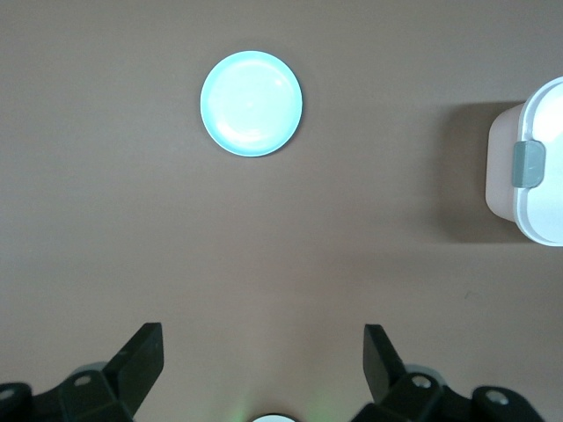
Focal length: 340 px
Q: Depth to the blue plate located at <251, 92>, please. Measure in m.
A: About 0.620 metres.
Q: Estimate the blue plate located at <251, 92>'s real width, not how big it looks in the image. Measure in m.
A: About 0.184 metres.
